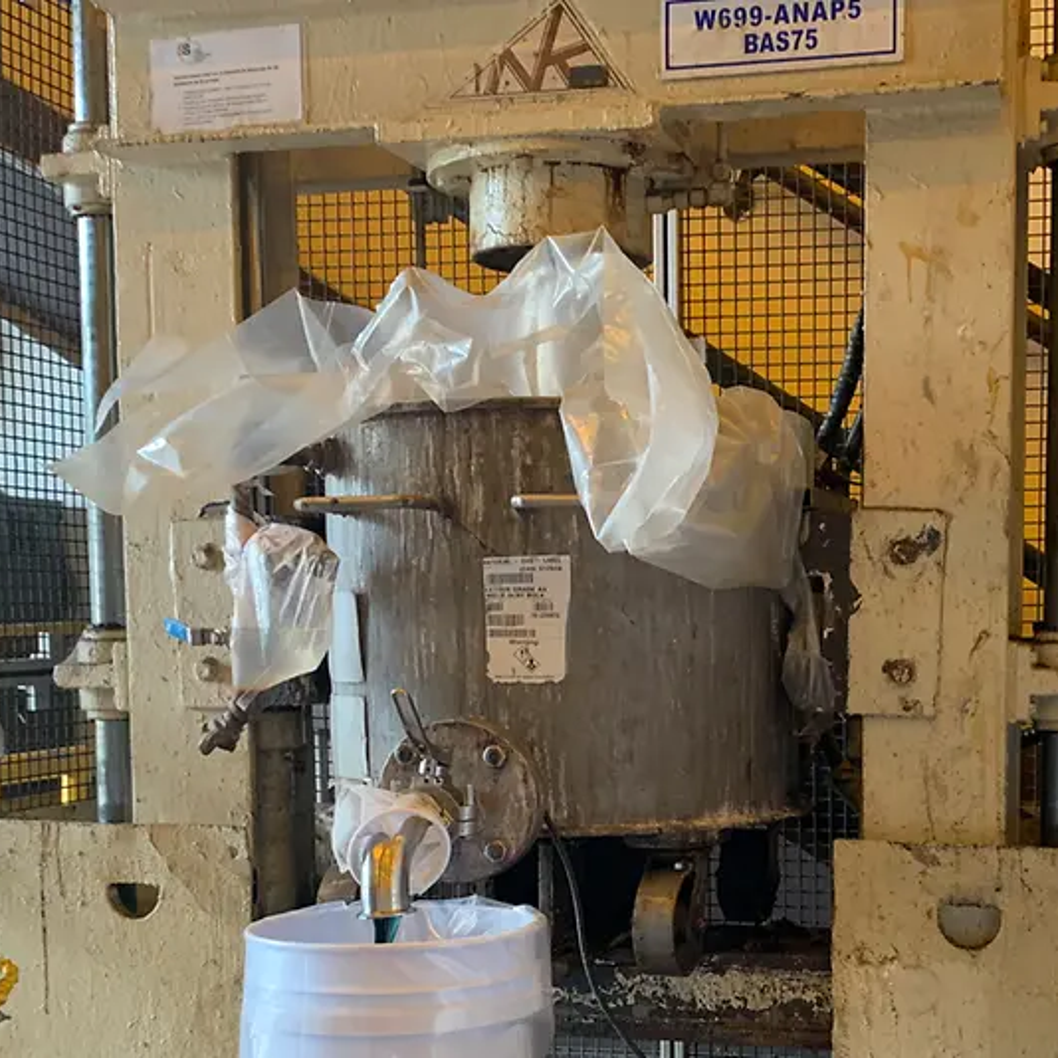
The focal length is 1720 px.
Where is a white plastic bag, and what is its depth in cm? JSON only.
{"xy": [462, 359], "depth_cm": 178.5}
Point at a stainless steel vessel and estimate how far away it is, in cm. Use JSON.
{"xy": [627, 634], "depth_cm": 180.1}
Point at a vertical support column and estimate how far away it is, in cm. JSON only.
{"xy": [948, 456], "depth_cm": 180.9}
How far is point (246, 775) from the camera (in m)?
2.011
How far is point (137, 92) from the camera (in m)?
1.948
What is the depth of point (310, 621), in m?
1.823
